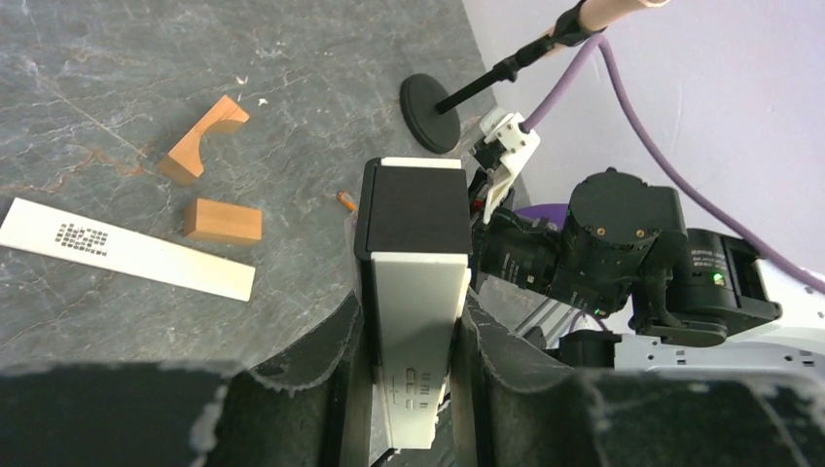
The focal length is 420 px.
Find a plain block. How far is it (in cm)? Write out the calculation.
Pixel: (223, 221)
Opposite edges: (220, 242), (226, 202)
Span in the image = sqrt((226 - 220)^2 + (242 - 202)^2) = 40 px
Physical span ≈ 3.0 cm
Distance from the camera = focal length * physical span / span in the image = 420 * 3.0 / 40 = 31.5 cm
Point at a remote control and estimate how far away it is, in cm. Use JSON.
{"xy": [415, 243], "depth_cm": 8.4}
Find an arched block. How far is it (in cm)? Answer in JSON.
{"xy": [192, 142], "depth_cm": 30.4}
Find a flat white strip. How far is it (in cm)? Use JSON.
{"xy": [126, 250], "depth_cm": 27.7}
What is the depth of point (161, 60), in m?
0.327
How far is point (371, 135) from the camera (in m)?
0.493
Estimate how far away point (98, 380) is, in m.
0.034
